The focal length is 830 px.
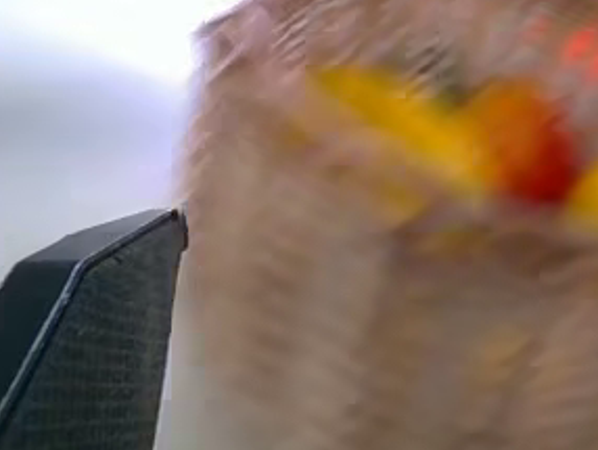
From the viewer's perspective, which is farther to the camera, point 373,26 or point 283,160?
point 373,26

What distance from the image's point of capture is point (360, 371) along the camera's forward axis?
0.655 ft

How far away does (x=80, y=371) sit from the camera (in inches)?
2.87

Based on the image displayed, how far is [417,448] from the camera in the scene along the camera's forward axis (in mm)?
202

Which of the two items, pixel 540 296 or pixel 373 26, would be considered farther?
pixel 373 26

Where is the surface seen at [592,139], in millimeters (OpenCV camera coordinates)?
(118, -34, 320)

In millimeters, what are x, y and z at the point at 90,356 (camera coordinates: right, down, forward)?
(-18, 11, 75)

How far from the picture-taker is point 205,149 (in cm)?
22.6

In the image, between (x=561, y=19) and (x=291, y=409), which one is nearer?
(x=291, y=409)

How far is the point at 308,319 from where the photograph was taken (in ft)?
0.674

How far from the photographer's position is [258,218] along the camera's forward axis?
20.9 centimetres

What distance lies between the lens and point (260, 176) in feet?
0.668

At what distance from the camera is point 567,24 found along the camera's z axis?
31.2 centimetres

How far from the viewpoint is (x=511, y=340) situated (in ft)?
0.577

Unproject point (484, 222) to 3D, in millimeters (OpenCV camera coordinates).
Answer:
(37, 0, 163)

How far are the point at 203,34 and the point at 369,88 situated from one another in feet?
0.225

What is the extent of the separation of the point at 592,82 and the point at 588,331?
175 millimetres

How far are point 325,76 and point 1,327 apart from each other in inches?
8.83

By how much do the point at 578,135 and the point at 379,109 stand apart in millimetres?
99

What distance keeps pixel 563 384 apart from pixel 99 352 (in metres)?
0.130
